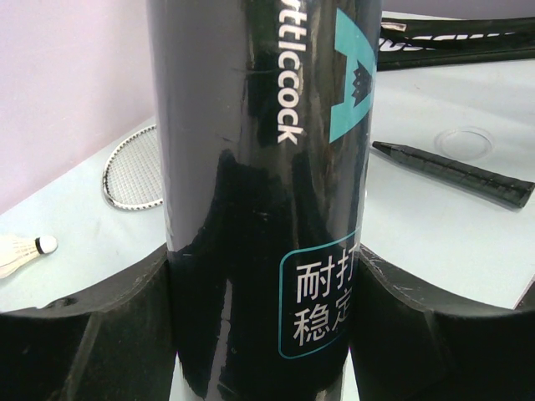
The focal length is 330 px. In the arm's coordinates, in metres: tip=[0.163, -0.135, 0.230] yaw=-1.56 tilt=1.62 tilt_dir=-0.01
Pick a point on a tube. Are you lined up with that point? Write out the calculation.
Tube: pixel (264, 83)
Spot straight below the gripper: (266, 241)
Error right in the picture: about 0.021 m
Error up in the picture: about -0.020 m (measured parallel to the ground, though from here the point appears above the landing spot)
Picture right, in the arm's axes = (cos(yaw), sin(yaw)) = (cos(-1.56), sin(-1.56)) = (0.011, -1.000)
Picture up, in the arm's axes = (-sin(yaw), cos(yaw)) = (1.000, 0.011)
Move = error right * picture right + error up * picture up = 0.021 * (0.011, -1.000) + (-0.020) * (1.000, 0.011) = (-0.020, -0.021) m
New position = tip + move = (0.163, -0.135) + (-0.020, -0.021) = (0.143, -0.156) m
Length of the move = sqrt((-0.020)^2 + (-0.021)^2) = 0.029 m
Lined up (within 0.02 m)? 0.029 >= 0.02, so no
